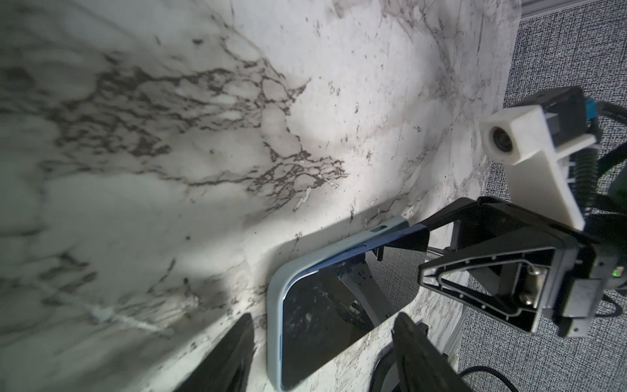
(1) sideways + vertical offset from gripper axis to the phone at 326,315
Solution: It's 0.1 inches right and 1.1 inches down in the gripper's frame.
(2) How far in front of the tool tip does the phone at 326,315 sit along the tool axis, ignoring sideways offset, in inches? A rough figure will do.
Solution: Close to 1 inch.
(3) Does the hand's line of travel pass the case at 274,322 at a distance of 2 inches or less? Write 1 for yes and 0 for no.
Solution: 1
